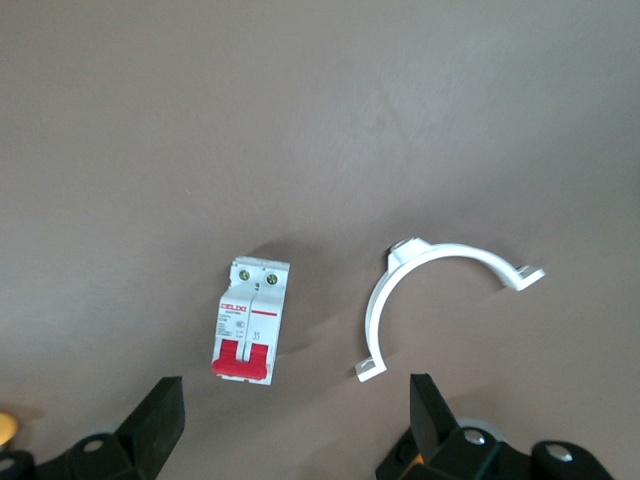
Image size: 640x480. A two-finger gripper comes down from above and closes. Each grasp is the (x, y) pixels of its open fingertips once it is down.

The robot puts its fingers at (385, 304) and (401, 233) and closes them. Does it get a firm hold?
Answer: No

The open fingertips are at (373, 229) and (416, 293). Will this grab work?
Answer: Yes

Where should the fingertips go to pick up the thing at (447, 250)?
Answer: [[392, 230], [418, 276]]

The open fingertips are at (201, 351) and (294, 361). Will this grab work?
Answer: Yes

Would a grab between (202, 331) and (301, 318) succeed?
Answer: Yes

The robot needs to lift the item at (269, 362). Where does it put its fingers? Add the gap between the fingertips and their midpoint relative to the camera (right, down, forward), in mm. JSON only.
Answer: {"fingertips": [[207, 312], [297, 324]], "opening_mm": 59, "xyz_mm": [-46, 50, 252]}

